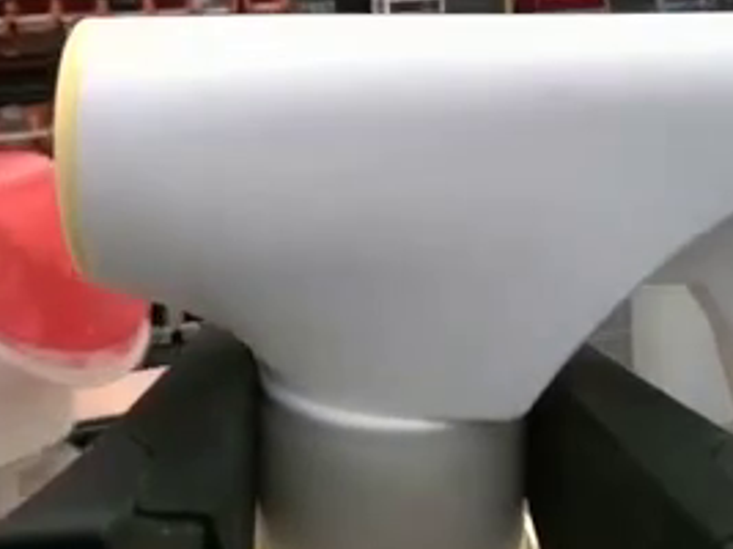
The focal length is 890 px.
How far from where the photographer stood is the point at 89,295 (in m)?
0.16

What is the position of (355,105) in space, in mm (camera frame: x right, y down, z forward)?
(-1, -15, 78)

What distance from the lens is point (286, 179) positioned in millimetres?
79

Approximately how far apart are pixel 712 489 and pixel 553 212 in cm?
2.7

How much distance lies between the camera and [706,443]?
3.01 inches

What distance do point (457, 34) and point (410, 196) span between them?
16mm

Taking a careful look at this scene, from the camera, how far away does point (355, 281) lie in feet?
0.27

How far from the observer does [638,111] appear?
8.1 cm

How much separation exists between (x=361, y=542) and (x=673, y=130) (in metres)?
0.05

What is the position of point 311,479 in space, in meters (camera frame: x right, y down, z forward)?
(-0.006, 0.020, 0.091)

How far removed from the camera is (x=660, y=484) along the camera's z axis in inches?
2.85

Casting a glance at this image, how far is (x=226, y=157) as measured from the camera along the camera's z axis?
0.255 ft

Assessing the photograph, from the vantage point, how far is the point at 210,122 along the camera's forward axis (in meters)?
0.08

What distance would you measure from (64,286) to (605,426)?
111 millimetres

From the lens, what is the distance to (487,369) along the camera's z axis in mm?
87

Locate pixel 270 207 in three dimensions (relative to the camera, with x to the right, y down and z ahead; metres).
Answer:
(-0.009, -0.006, 0.079)

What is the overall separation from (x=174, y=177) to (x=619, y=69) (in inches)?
1.63
